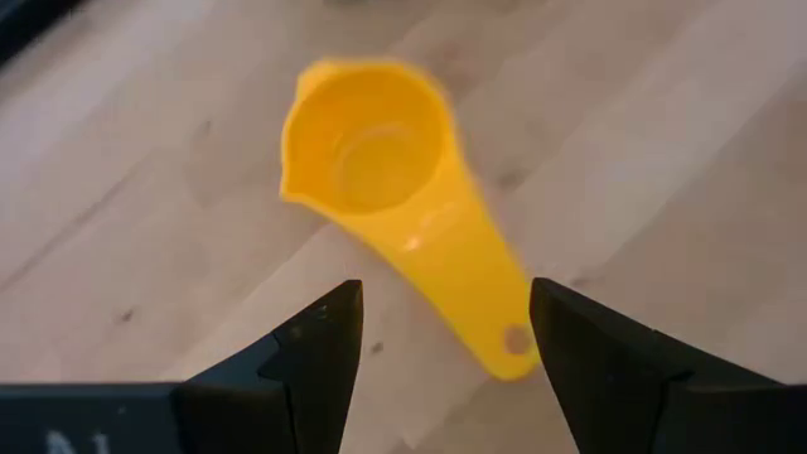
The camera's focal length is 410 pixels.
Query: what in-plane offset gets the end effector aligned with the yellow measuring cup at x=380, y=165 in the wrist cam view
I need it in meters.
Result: 0.022 meters to the left, 0.022 meters up.
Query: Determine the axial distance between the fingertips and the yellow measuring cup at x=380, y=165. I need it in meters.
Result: 0.078 meters.
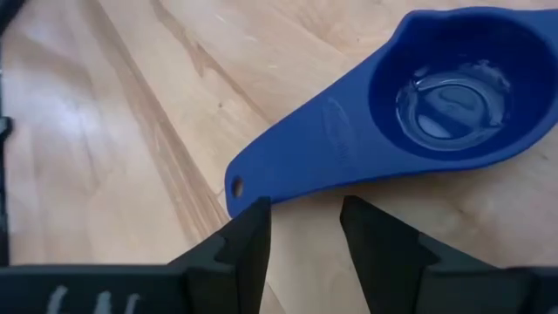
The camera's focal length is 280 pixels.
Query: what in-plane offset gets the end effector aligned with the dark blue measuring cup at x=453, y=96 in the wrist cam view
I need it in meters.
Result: 0.044 meters to the right, 0.043 meters up.
